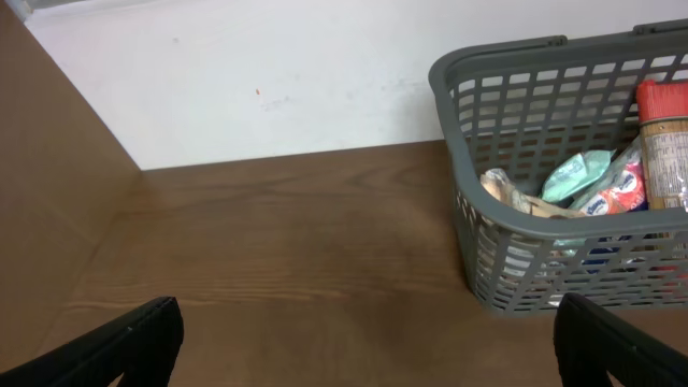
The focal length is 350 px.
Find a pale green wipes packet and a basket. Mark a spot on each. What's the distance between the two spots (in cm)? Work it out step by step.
Pale green wipes packet: pixel (578, 172), depth ~ 51.2 cm
Basket: pixel (535, 98), depth ~ 48.2 cm
Difference in the image plane ~ 12.9 cm
Depth difference = 51.2 - 48.2 = 3.0 cm
Total distance = sqrt(difference in the image plane**2 + depth difference**2) = sqrt(12.9**2 + 3.0**2) = 13.2 cm
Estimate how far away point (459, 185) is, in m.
0.307
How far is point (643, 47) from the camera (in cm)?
43.6
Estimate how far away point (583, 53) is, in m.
0.441
